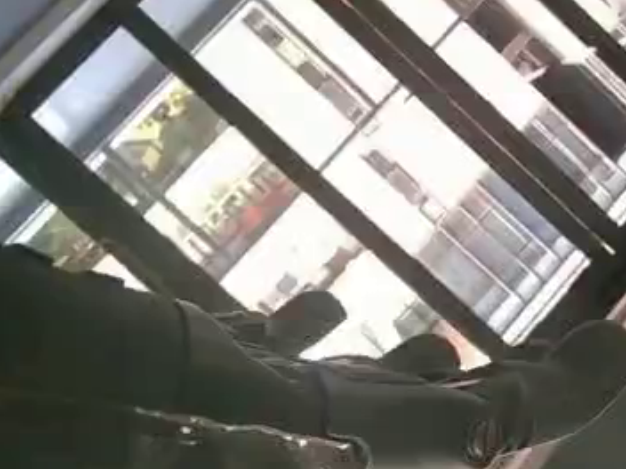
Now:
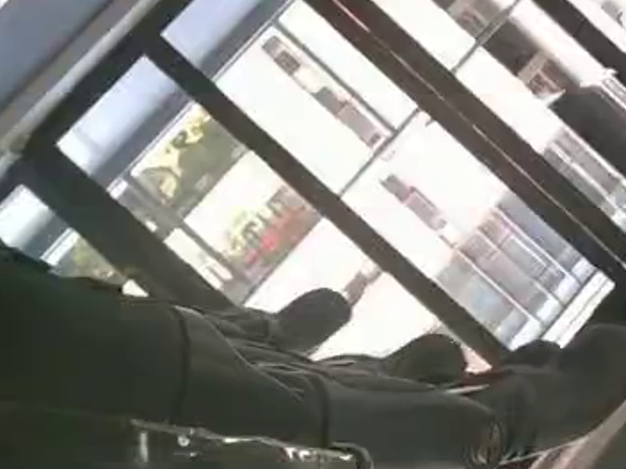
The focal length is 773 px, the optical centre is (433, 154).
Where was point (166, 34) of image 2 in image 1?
[143, 5]
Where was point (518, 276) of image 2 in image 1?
[499, 252]
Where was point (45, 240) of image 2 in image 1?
[22, 212]
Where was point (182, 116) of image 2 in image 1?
[161, 89]
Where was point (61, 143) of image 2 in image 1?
[36, 114]
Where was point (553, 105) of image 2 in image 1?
[536, 82]
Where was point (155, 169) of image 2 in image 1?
[135, 142]
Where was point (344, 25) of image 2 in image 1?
out of view
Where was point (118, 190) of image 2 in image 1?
[96, 163]
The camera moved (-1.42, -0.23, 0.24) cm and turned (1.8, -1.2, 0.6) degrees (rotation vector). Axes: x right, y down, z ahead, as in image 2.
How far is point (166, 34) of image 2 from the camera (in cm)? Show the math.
Match in image 1: (143, 5)
Lens distortion: small
Without the rotation = (143, 5) rotated by (-1.8, 1.2, -0.6) degrees = (161, 34)
Shift in x = 161 − 166 = -5 px, too small to triangulate
Estimated depth ≈ 292.9 cm
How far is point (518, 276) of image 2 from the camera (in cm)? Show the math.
Match in image 1: (499, 252)
Lens distortion: small
Without the rotation = (499, 252) rotated by (-1.8, 1.2, -0.6) degrees = (517, 276)
Shift in x = 517 − 518 = -1 px, too small to triangulate
Estimated depth ≈ 301.4 cm
